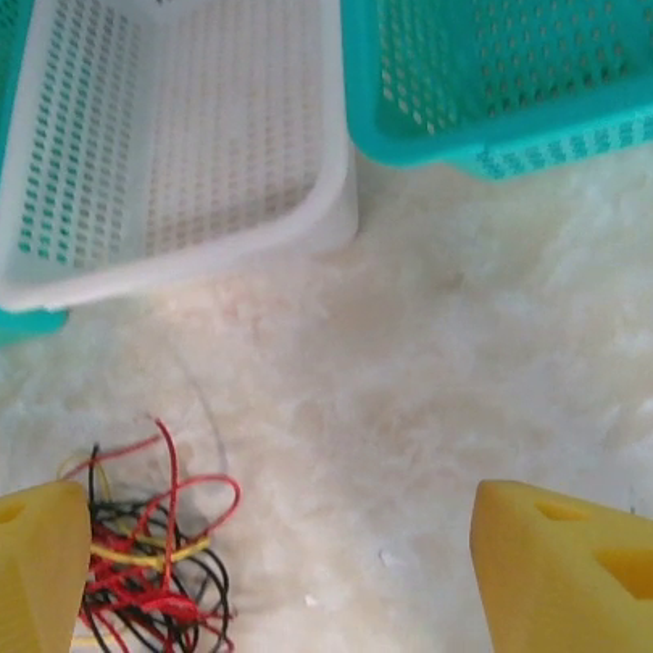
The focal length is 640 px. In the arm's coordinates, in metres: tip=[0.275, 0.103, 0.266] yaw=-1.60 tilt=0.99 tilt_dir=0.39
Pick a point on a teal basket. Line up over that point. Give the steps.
Teal basket: at (539, 23)
Going straight down, the gripper lands at: (571, 538)
Offset right in the image: about 0.038 m (measured in the arm's xy plane; from this camera angle, the point appears left of the landing spot)
Offset up in the image: about 0.287 m
Image right, in the arm's axes = (cos(yaw), sin(yaw)) = (cos(-1.60), sin(-1.60)) = (-0.029, -1.000)
Image up, in the arm's axes = (-sin(yaw), cos(yaw)) = (1.000, -0.029)
Move = offset right * image right + offset up * image up = 0.038 * (-0.029, -1.000) + 0.287 * (1.000, -0.029) = (0.286, -0.046) m
New position = tip + move = (0.275, 0.103) + (0.286, -0.046) = (0.561, 0.057) m
Distance to move = sqrt(0.286^2 + (-0.046)^2) = 0.290 m
Lined up to begin with (within 0.02 m)? 0.290 >= 0.02, so no
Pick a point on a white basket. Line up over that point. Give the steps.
White basket: at (181, 145)
Going straight down, the gripper lands at: (571, 538)
Offset right in the image: about -0.236 m
Offset up in the image: about 0.297 m
Image right, in the arm's axes = (cos(yaw), sin(yaw)) = (cos(-1.60), sin(-1.60)) = (-0.029, -1.000)
Image up, in the arm's axes = (-sin(yaw), cos(yaw)) = (1.000, -0.029)
Move = offset right * image right + offset up * image up = -0.236 * (-0.029, -1.000) + 0.297 * (1.000, -0.029) = (0.304, 0.227) m
New position = tip + move = (0.275, 0.103) + (0.304, 0.227) = (0.579, 0.330) m
Distance to move = sqrt(0.304^2 + 0.227^2) = 0.379 m
Lined up to begin with (within 0.02 m)? 0.379 >= 0.02, so no
